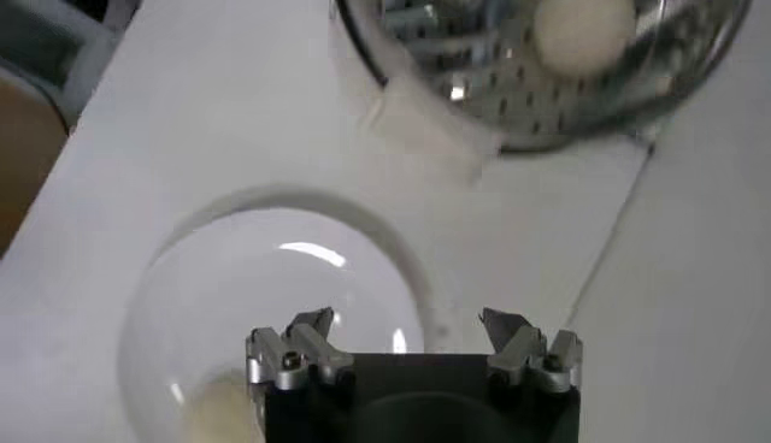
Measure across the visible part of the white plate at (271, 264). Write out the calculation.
Actual size ≈ 30.0 cm
Edge pixels: (120, 358), (388, 260)
Size in the image = √((388 - 120)² + (358 - 260)²) = 285 px
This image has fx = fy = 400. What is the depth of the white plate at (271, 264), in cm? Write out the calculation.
Distance = focal length · actual size / size in the image = 400 · 30.0 / 285 = 42.1 cm
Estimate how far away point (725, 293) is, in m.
0.358
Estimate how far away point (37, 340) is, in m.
0.404
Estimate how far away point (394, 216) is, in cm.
46.8
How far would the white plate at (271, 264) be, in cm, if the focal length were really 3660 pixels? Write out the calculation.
Distance = focal length · actual size / size in the image = 3660 · 30.0 / 285 = 385.3 cm
